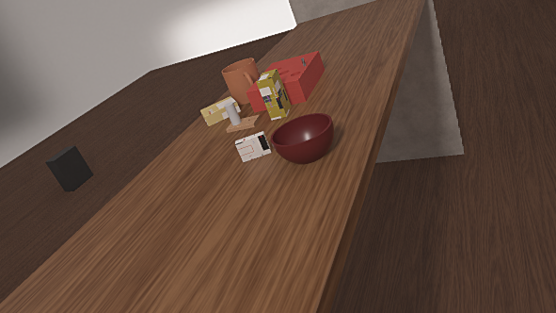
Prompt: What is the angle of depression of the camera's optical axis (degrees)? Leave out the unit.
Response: 26

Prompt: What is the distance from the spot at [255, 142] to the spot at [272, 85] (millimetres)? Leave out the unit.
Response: 160

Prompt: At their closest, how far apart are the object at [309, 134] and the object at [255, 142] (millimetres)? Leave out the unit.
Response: 33

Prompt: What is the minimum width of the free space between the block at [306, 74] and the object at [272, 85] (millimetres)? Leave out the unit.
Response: 12

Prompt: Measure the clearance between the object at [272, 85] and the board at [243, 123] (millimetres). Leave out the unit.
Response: 34

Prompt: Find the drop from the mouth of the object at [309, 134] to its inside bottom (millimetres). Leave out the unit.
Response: 45

